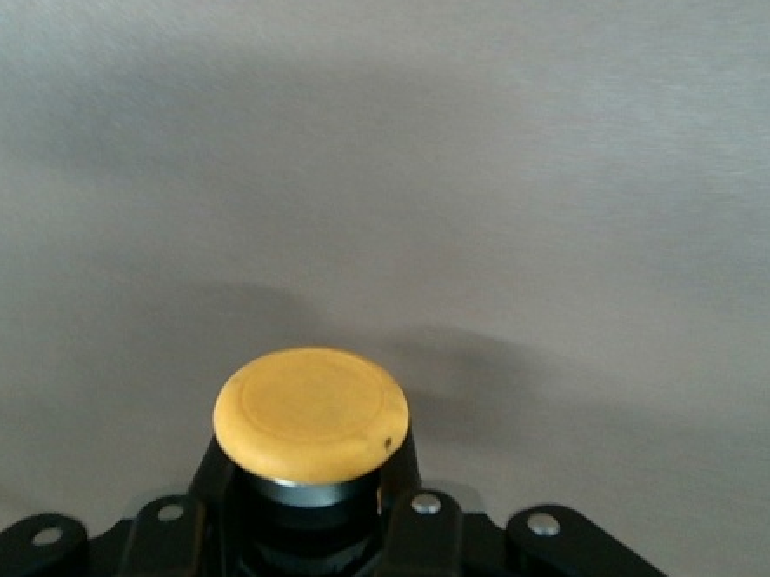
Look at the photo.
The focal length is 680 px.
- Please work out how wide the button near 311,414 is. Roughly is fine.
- 0.04 m.
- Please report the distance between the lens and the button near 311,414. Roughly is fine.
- 0.13 m.
